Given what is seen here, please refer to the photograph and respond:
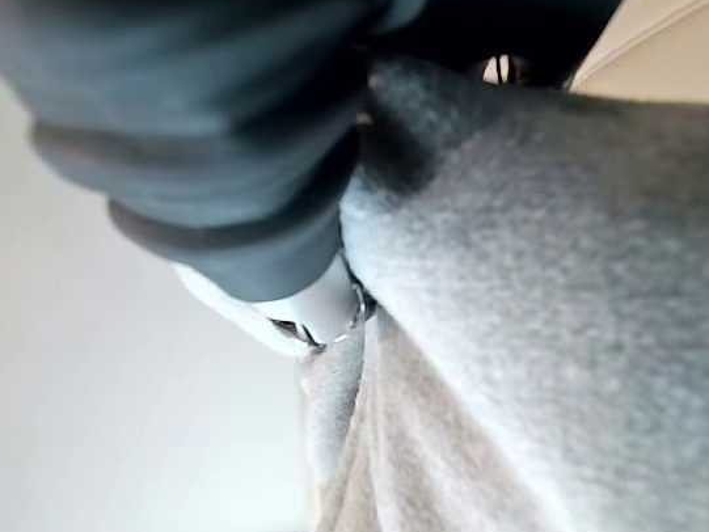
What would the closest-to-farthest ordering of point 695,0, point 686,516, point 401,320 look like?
1. point 686,516
2. point 401,320
3. point 695,0

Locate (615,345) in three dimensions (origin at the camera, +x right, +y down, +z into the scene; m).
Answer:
(0.043, 0.013, 0.068)

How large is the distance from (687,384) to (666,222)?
0.025 meters

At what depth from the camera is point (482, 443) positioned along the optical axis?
0.088 meters

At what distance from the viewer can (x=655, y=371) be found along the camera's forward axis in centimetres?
6.5

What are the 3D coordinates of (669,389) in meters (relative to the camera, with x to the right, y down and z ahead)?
(0.049, 0.020, 0.065)

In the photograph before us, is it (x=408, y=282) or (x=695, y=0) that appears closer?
(x=408, y=282)

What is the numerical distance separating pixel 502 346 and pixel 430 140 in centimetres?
4.0

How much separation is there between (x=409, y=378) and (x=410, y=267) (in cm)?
3.1

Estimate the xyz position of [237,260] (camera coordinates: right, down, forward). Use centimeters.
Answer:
(-2.0, -0.1, 7.0)

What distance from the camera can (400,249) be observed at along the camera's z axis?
0.085 m

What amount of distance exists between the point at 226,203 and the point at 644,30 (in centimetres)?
55.2

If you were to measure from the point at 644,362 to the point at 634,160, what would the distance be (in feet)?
0.106

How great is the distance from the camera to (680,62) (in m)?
0.407

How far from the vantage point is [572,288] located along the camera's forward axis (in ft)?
0.231

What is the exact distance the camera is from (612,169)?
0.069 metres

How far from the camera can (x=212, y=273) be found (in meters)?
0.074

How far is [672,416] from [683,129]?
45 millimetres

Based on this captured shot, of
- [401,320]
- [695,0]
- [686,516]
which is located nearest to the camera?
[686,516]

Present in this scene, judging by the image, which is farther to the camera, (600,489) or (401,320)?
(401,320)

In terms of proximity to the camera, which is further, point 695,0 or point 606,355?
point 695,0

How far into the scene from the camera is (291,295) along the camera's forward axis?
0.289 feet

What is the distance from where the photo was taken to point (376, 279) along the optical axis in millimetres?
92
